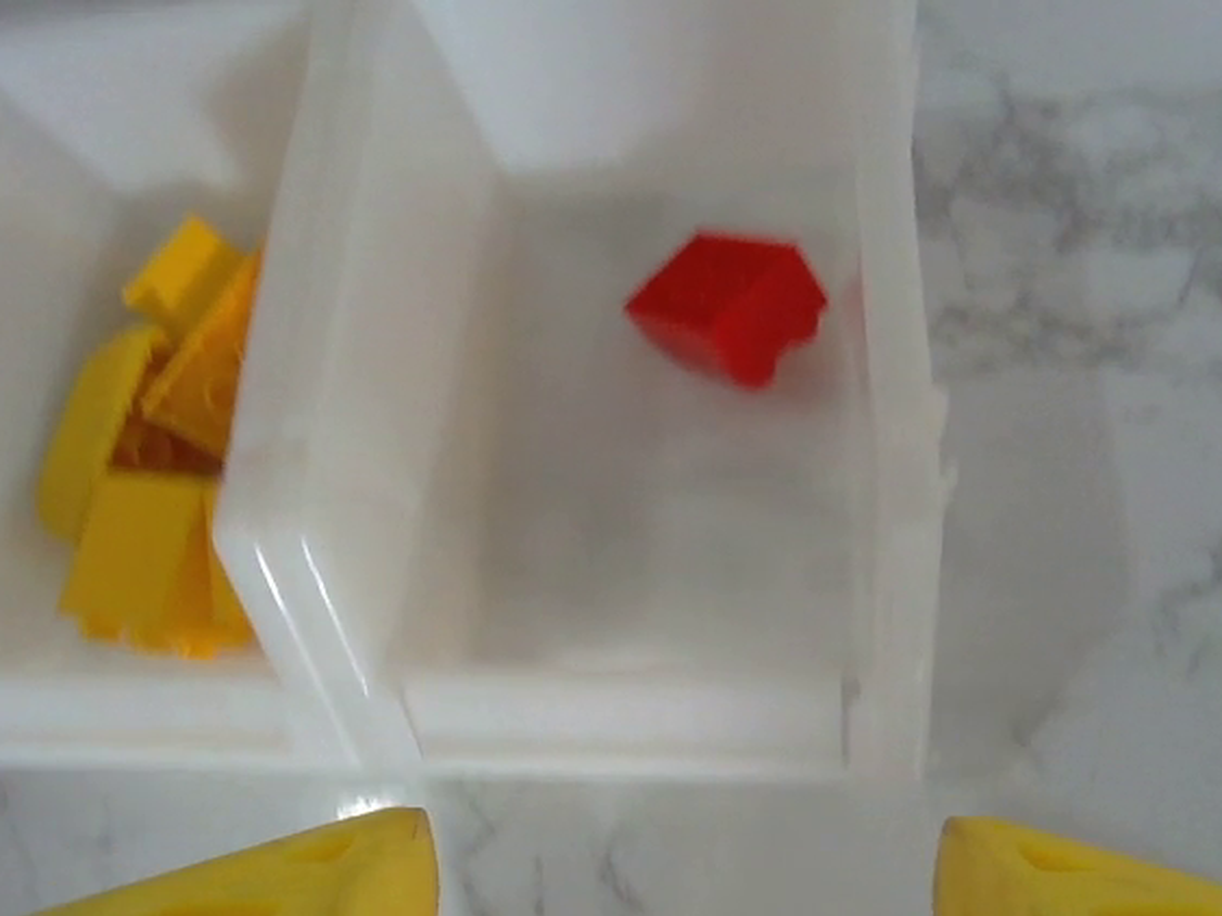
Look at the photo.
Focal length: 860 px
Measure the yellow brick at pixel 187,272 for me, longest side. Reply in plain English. Taking its longest dimension, the yellow brick at pixel 187,272 measures about 3.1cm.
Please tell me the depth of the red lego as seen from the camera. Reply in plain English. From the viewpoint of this photo, the red lego is 20.1cm away.
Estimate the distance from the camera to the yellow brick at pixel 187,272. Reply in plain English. The camera sees the yellow brick at pixel 187,272 at a depth of 24.5cm.
